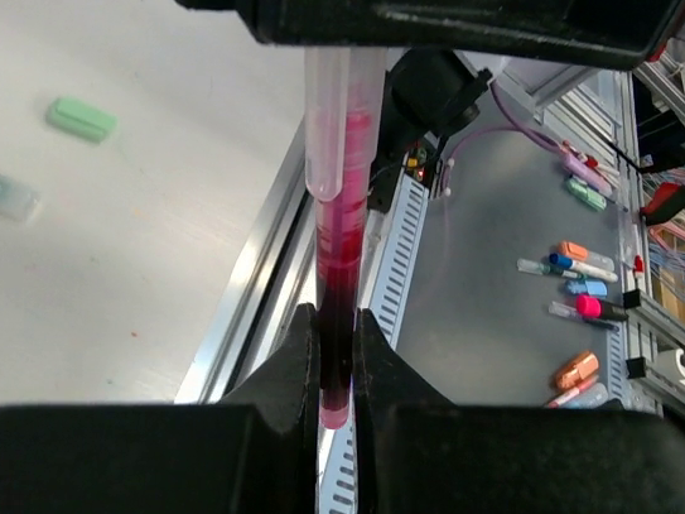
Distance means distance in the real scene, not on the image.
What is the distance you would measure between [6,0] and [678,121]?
1.399 metres

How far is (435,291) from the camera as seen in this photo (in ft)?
1.745

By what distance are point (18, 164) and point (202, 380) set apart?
0.676 ft

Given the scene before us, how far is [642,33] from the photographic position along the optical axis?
0.083m

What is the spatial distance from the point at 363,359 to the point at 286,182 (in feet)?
1.291

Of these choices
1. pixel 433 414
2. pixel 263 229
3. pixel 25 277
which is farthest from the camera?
pixel 263 229

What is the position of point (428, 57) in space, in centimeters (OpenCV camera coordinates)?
(7.7, -17.9, 43.6)

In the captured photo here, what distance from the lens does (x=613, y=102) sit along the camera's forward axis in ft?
3.195

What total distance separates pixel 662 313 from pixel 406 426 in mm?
852

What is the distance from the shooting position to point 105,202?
0.378 metres

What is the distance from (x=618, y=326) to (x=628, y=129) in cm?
48.9

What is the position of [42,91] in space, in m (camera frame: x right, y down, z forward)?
(-0.234, -0.129, 0.381)

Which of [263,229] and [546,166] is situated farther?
[546,166]

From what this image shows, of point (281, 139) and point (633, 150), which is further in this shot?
point (633, 150)

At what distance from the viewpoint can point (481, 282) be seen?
0.574m

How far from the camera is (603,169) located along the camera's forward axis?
817 millimetres

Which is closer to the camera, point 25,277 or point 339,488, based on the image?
point 25,277

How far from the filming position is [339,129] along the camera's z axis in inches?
3.29

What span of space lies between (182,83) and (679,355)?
0.773 m

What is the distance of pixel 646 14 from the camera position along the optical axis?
0.269ft

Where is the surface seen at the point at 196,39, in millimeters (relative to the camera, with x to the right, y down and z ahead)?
(-143, -212, 478)

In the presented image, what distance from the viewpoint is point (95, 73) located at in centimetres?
40.9

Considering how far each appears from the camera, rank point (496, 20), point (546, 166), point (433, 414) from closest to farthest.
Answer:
point (433, 414) → point (496, 20) → point (546, 166)
